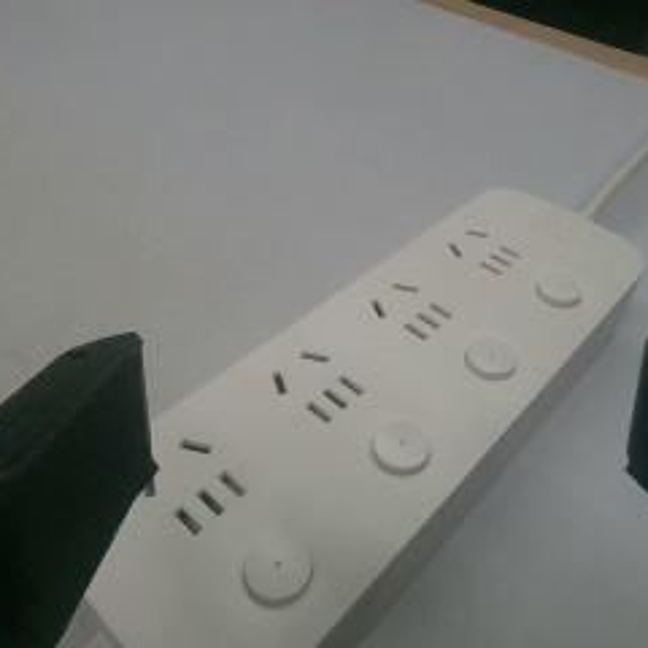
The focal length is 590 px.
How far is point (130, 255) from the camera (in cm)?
24.2
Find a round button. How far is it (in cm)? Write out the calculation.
Position in the image: (400, 446)
Edges: (373, 448), (430, 448)
Apparent size = 430 − 373 = 57 px
Actual size ≈ 1.4 cm
Distance from the camera = focal length × actual size / apparent size = 590 × 1.4 / 57 = 14.5 cm
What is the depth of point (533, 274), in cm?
19.8
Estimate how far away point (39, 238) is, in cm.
24.5
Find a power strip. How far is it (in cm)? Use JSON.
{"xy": [333, 452], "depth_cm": 14.6}
